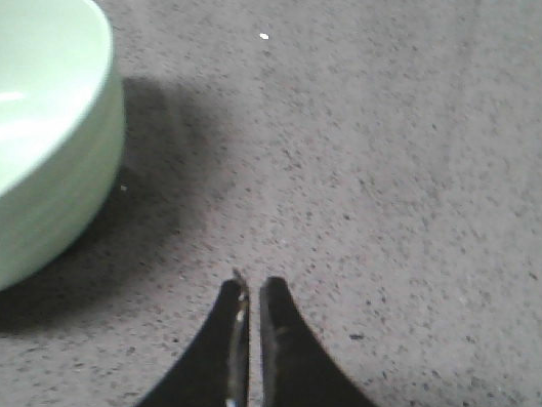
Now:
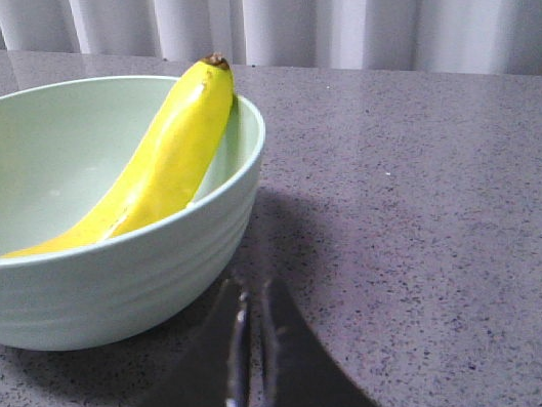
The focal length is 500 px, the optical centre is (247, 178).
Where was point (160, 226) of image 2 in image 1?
[19, 182]
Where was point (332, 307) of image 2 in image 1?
[225, 190]
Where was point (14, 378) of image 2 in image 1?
out of view
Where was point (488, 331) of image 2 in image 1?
[359, 181]
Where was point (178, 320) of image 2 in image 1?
[84, 237]
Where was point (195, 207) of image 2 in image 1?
[51, 154]
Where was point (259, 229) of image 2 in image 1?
[146, 125]
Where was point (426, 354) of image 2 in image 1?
[308, 213]
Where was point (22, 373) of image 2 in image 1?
out of view
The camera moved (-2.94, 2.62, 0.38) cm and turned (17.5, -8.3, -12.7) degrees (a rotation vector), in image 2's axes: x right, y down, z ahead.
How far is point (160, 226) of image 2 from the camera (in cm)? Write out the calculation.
Same point in image 1: (19, 182)
Lens distortion: small
With the camera's turn undone = (19, 182) rotated by (-17.5, 8.3, 12.7) degrees = (83, 292)
Parallax in x = 83 − 160 = -77 px
Pixels from centre = 83 − 247 = -164 px
Depth = (focal length × move right − pixels from centre × move ahead) / parallax = (500 × (-2.94) − (-164) × 0.38) / (-77) = (-1470 − (-62.32)) / (-77) = -1407.68 / (-77) = 18.3 cm
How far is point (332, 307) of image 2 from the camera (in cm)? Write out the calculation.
Same point in image 1: (225, 190)
Lens distortion: small
With the camera's turn undone = (225, 190) rotated by (-17.5, 8.3, 12.7) degrees = (278, 351)
Parallax in x = 278 − 332 = -54 px
Pixels from centre = 278 − 247 = 31 px
Depth = (focal length × move right − pixels from centre × move ahead) / parallax = (500 × (-2.94) − 31 × 0.38) / (-54) = (-1470 − 11.78) / (-54) = -1481.78 / (-54) = 27.4 cm
